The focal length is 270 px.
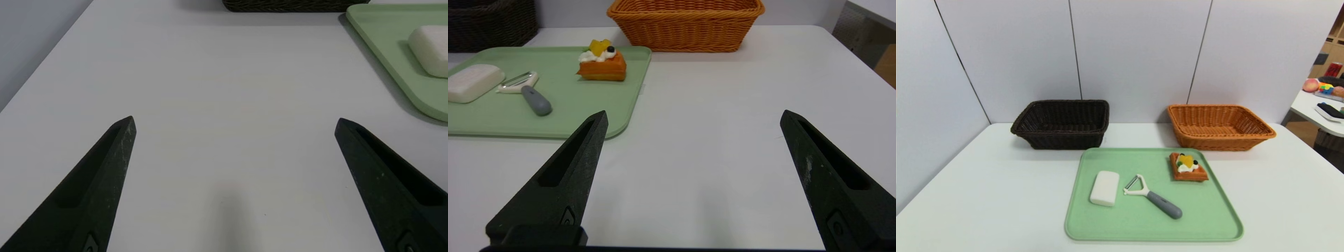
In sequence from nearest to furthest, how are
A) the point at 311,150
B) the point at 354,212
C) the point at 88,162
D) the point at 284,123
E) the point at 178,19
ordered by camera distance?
1. the point at 88,162
2. the point at 354,212
3. the point at 311,150
4. the point at 284,123
5. the point at 178,19

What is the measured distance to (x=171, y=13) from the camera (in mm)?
447

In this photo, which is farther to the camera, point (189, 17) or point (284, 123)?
point (189, 17)

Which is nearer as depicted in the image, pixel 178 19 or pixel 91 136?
pixel 91 136

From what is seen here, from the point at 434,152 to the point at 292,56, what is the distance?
0.608 ft

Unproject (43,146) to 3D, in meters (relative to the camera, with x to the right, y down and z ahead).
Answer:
(-0.164, 0.019, 0.238)

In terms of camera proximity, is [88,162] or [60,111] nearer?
[88,162]

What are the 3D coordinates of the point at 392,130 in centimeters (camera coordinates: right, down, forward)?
(15.9, 0.4, 25.9)

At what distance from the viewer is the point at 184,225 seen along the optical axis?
18.8cm

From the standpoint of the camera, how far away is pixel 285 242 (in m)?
0.181

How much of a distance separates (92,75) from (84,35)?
11.5cm

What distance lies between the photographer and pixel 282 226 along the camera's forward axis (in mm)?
189

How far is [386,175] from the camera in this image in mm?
88

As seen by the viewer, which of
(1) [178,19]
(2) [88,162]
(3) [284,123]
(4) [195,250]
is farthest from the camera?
(1) [178,19]

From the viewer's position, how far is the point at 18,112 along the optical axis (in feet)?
0.890

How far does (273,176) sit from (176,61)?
200 mm

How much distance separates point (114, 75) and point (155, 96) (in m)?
0.071

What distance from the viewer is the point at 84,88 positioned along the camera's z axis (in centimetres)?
30.0

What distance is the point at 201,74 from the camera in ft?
1.058

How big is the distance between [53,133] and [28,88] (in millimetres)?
94

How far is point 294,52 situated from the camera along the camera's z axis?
360mm

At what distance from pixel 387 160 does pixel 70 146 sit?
0.244 metres

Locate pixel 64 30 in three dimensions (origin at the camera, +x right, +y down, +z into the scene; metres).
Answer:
(-0.253, -0.152, 0.420)
